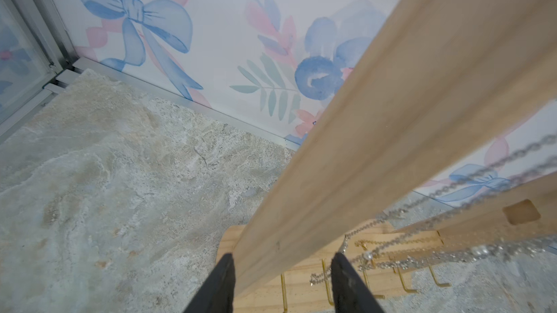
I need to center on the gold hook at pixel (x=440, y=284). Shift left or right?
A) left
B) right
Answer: B) right
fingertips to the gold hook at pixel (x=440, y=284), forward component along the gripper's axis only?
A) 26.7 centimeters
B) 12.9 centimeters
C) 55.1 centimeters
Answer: B) 12.9 centimeters
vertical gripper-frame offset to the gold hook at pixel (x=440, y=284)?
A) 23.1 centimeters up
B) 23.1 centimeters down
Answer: B) 23.1 centimeters down
